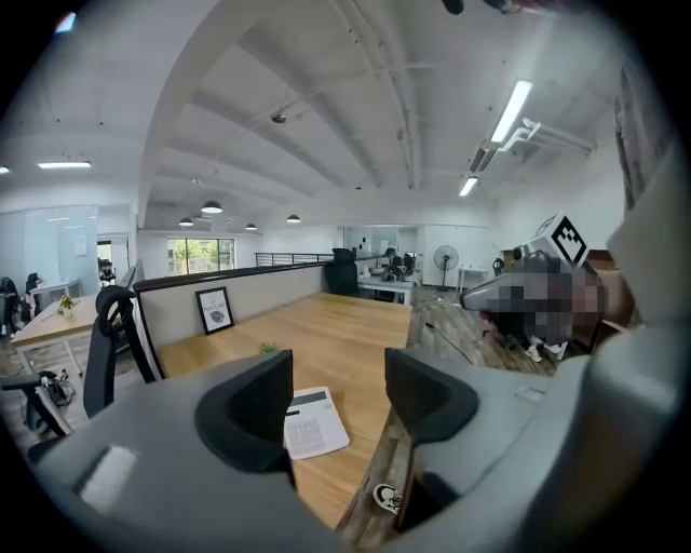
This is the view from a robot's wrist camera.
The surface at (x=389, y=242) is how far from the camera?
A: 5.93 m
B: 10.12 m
A
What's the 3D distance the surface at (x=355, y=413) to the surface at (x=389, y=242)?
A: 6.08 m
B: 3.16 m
A
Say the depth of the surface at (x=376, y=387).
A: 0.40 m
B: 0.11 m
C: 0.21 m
A
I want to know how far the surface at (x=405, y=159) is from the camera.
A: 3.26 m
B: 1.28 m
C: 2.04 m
A
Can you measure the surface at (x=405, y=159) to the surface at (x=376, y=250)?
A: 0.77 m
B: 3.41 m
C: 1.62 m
B
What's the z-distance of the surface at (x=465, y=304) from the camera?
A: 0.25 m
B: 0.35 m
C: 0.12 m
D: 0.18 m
D
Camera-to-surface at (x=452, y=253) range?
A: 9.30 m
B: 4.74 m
B
